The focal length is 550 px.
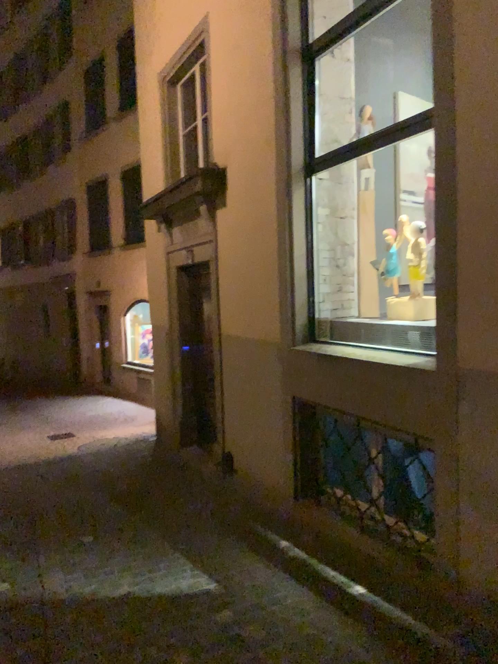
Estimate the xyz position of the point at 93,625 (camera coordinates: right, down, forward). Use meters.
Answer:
(-0.83, 1.61, 2.97)

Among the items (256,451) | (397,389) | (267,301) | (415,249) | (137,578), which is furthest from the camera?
(256,451)

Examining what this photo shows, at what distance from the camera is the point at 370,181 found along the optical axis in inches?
176

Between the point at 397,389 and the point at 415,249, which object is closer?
the point at 397,389

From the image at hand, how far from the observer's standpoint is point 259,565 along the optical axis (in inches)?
139

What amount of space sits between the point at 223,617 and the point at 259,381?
2199 mm

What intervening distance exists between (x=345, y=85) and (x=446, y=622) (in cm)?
393

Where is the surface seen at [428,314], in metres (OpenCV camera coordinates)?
(1.23, -0.07, 3.78)

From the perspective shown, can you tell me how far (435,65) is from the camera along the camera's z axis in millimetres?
2793

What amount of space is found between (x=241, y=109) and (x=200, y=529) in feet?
11.2

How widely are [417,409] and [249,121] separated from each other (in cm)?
279

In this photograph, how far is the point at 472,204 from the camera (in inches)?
103

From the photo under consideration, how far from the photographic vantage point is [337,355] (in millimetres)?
3754

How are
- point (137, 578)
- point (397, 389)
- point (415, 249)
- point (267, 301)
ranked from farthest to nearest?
point (267, 301)
point (415, 249)
point (137, 578)
point (397, 389)

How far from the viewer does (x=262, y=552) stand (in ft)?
12.3

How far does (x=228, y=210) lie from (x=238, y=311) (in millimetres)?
912

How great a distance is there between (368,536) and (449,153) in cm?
248

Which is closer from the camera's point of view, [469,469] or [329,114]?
[469,469]

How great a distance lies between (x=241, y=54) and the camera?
455 centimetres

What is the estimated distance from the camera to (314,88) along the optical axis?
4227 millimetres

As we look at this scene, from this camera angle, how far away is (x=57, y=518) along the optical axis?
460 cm

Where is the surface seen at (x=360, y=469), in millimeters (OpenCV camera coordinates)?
(780, 1003, 3830)

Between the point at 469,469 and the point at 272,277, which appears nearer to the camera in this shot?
the point at 469,469
